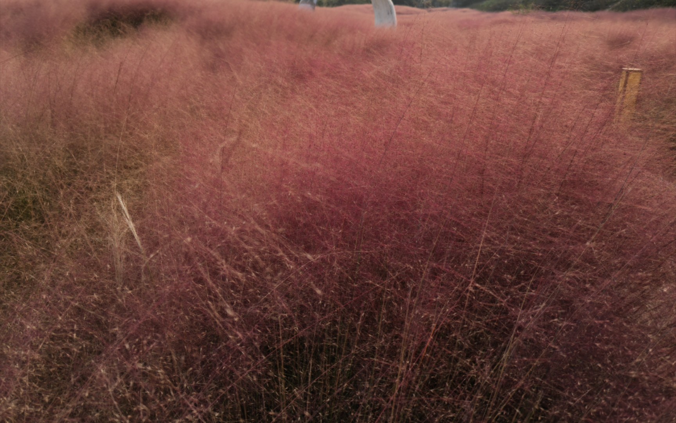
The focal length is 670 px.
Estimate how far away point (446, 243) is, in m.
2.82
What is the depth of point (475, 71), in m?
3.75
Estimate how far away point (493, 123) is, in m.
3.31
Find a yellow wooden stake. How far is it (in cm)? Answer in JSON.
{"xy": [627, 94], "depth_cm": 387.9}
